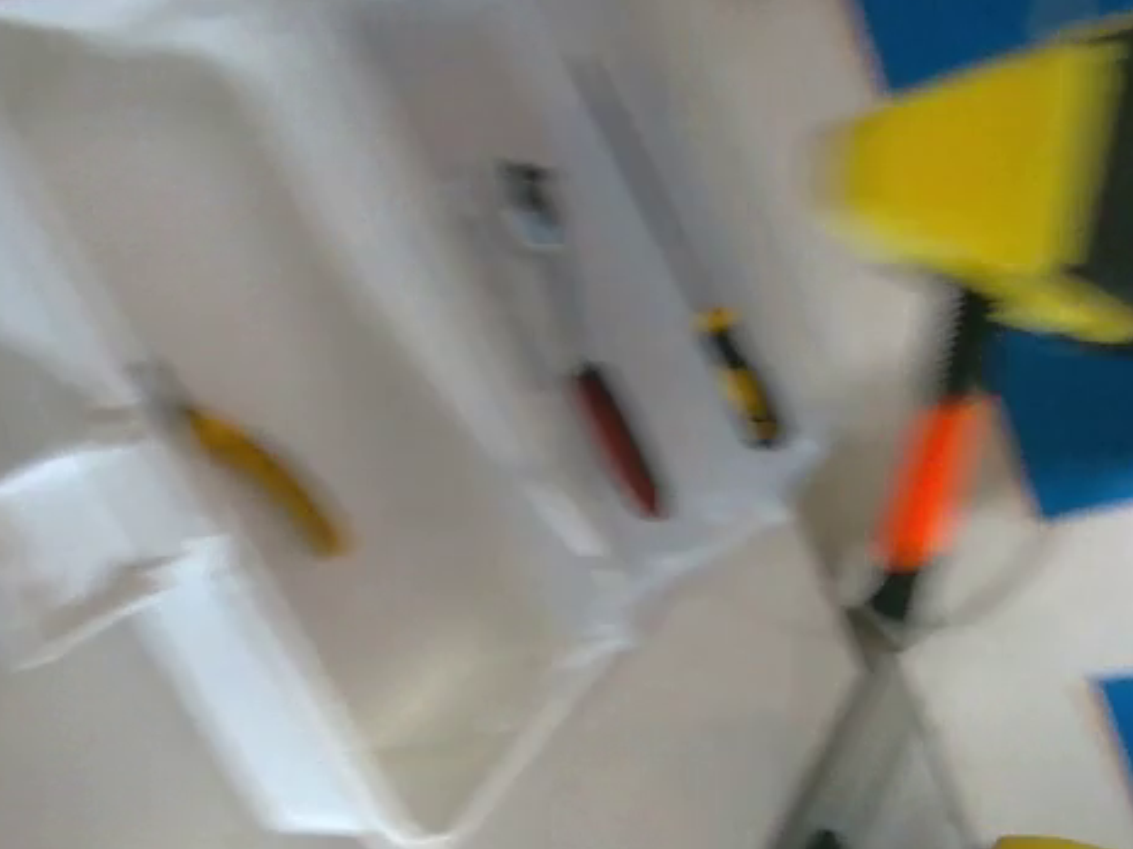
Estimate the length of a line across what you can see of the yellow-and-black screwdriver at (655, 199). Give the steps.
Physical size ≈ 16.4 cm
Endpoints: (592, 67), (774, 445)
Size in pixels = √((774 − 592)² + (445 − 67)²) = 420 px
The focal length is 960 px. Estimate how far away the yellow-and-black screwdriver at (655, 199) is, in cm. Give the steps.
Depth = focal length × physical size / size in pixels = 960 × 16.4 / 420 = 37.5 cm
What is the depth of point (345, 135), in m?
0.34
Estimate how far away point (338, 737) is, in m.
0.27
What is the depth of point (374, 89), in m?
0.34
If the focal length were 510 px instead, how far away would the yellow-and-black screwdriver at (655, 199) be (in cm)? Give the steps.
Depth = focal length × physical size / size in pixels = 510 × 16.4 / 420 = 19.9 cm
